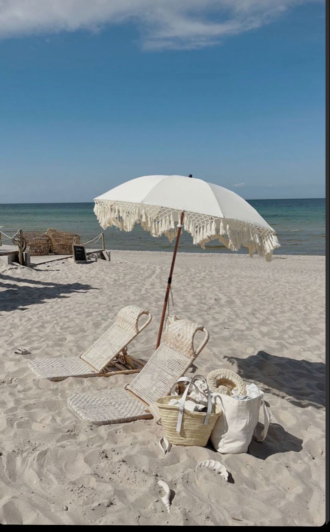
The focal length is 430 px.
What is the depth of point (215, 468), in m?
2.93
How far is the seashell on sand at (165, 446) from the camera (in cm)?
318.2
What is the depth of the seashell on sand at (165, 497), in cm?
260.5
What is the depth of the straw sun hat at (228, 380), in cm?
370.9
